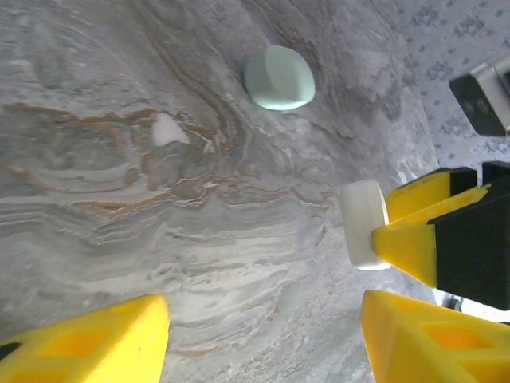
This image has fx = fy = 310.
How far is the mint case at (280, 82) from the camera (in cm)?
21.1
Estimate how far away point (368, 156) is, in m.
0.356
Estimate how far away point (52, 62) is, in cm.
13.0
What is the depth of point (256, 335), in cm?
18.4
